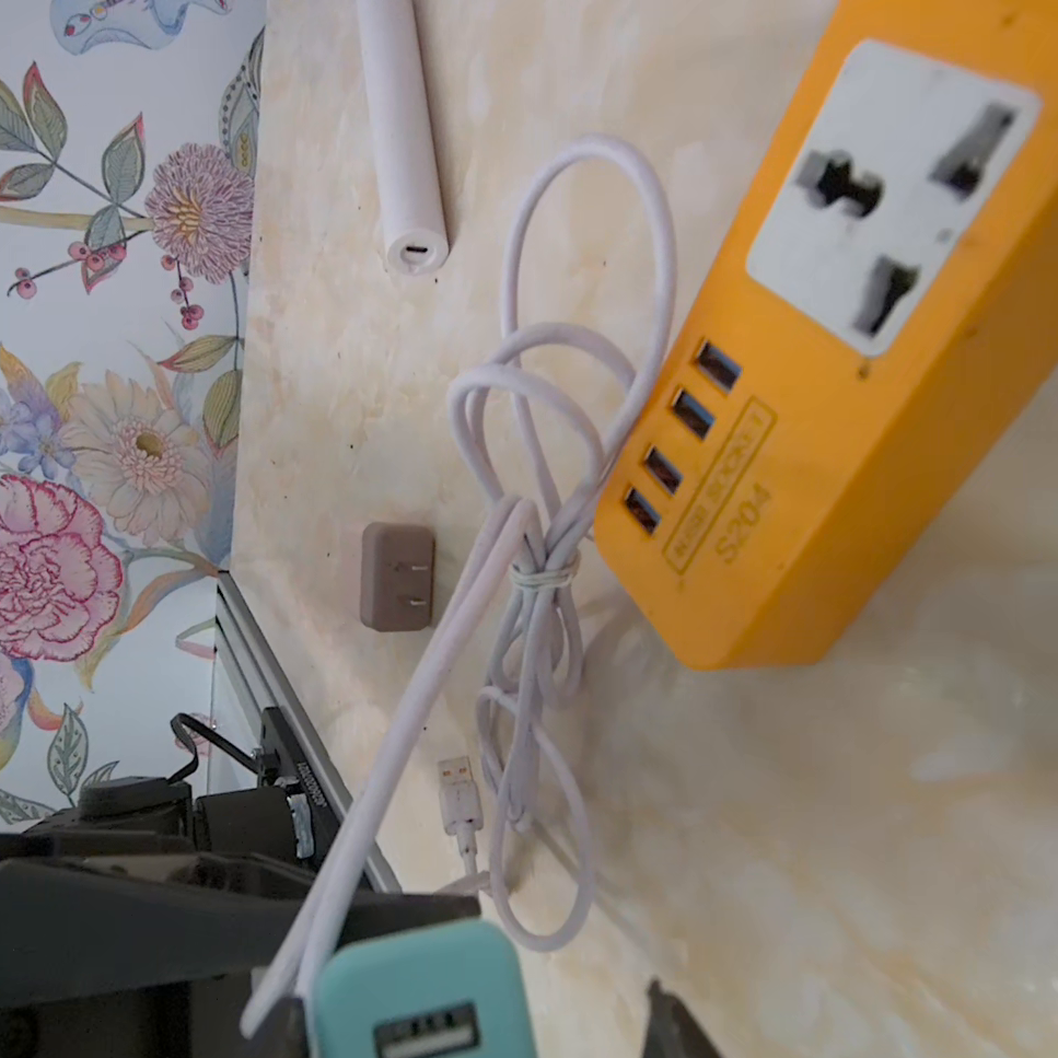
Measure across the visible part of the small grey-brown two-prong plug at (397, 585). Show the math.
True size: about 4.2 cm
Edge pixels: (397, 524), (397, 631)
Size in pixels = 631 - 524 = 107 px
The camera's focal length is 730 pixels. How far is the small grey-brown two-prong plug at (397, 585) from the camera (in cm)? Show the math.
Distance = focal length * true size / size in pixels = 730 * 4.2 / 107 = 28.7 cm
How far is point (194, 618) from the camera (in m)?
0.700
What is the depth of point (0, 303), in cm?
54.8
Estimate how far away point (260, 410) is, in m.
0.539
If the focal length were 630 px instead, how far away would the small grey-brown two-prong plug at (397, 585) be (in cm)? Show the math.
Distance = focal length * true size / size in pixels = 630 * 4.2 / 107 = 24.7 cm
